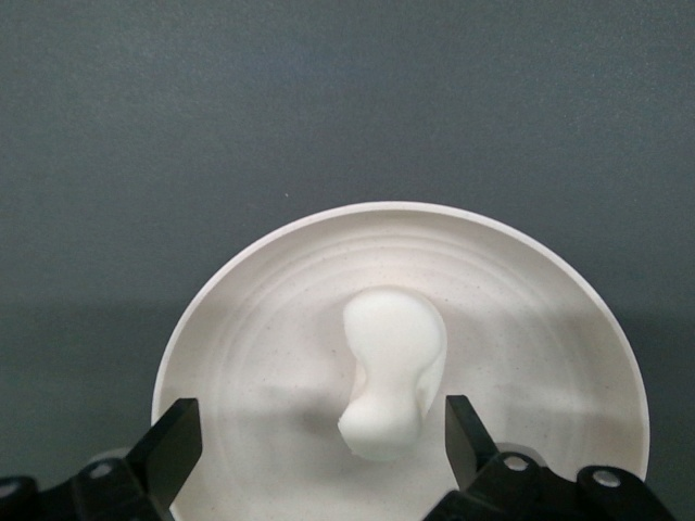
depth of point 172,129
Point 172,129 sits about 182 mm away.
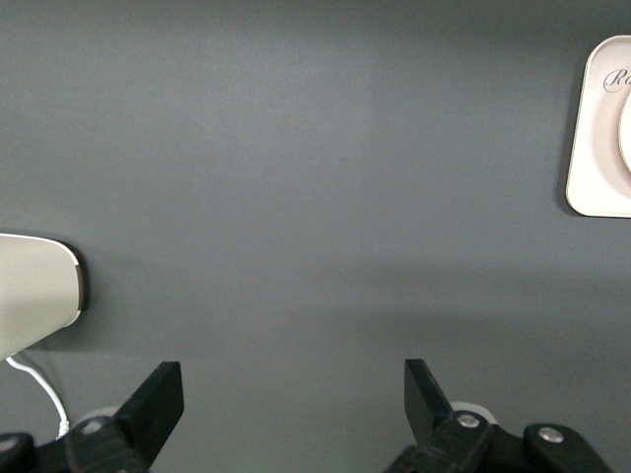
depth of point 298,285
Point 298,285 sits about 554 mm away.
